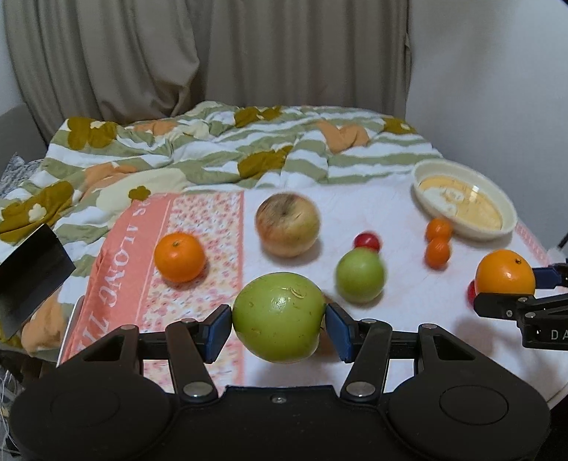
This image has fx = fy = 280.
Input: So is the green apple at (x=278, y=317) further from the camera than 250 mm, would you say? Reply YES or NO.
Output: NO
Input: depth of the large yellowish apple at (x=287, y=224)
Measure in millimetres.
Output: 283
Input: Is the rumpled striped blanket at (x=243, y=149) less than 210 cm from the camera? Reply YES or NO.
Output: YES
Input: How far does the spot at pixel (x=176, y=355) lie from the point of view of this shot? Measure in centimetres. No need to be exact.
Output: 8
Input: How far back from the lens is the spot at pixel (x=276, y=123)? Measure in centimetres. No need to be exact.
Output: 111
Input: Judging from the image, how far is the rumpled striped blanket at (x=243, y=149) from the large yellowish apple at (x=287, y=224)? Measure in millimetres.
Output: 722
